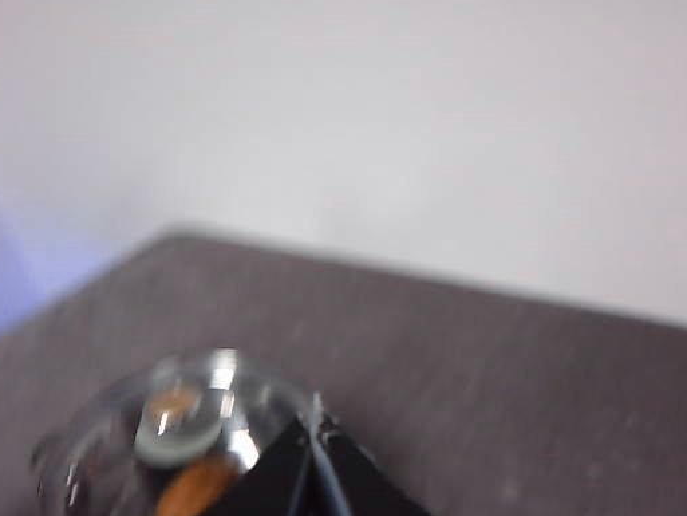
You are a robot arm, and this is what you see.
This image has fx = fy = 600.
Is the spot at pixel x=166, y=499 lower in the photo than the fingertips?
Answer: yes
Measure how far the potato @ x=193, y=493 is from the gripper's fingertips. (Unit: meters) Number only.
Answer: 0.403
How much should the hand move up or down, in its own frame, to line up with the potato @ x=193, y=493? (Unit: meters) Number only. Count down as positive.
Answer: 0.250
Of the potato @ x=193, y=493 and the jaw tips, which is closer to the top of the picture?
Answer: the jaw tips
